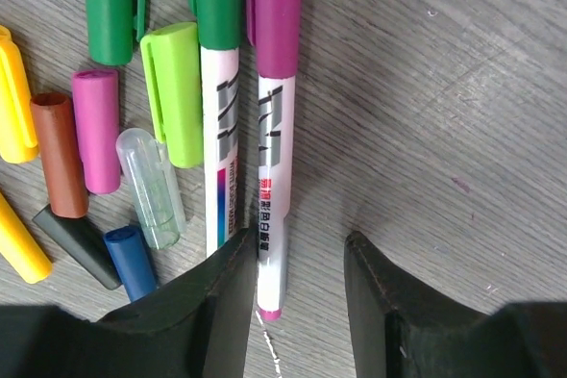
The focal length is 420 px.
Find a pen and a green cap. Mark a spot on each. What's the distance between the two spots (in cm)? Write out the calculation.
Pen: pixel (270, 5), depth ≈ 9.8 cm
Green cap: pixel (171, 42), depth ≈ 10.5 cm
Gap in the image plane ≈ 2.7 cm
Depth gap = 10.5 - 9.8 = 0.7 cm
Distance = sqrt(gap in the image plane^2 + depth gap^2) = sqrt(2.7^2 + 0.7^2) = 2.8 cm
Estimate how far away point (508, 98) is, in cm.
11.5
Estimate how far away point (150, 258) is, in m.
0.165
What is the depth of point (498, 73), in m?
0.112
